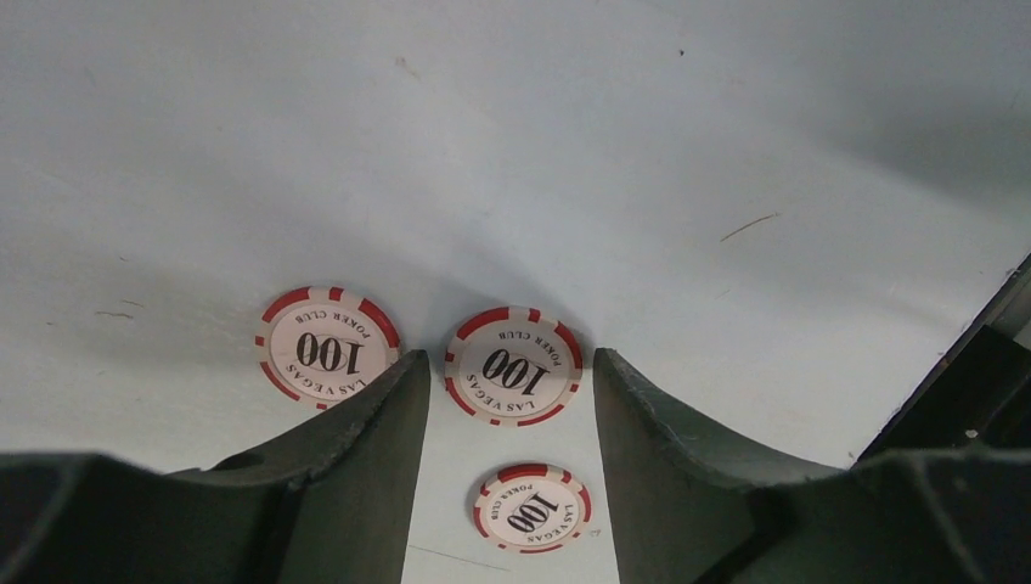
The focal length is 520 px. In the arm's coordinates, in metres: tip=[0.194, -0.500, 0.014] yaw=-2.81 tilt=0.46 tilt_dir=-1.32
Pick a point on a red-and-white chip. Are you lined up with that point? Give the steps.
Red-and-white chip: at (327, 341)
Where the gripper would land: (510, 355)
Gap right in the image ≈ -0.051 m
Gap up in the image ≈ 0.005 m
Image right, in the arm's axes = (cos(yaw), sin(yaw)) = (cos(-2.81), sin(-2.81)) = (-0.946, -0.326)
Image up, in the arm's axes = (-sin(yaw), cos(yaw)) = (0.326, -0.946)
Move = gap right × image right + gap up × image up = -0.051 × (-0.946, -0.326) + 0.005 × (0.326, -0.946) = (0.050, 0.012) m
New position = tip + move = (0.194, -0.500) + (0.050, 0.012) = (0.244, -0.488) m
Distance to move = √(0.050² + 0.012²) = 0.051 m
Lined up (within 0.02 m)? 0.051 ≥ 0.02, so no
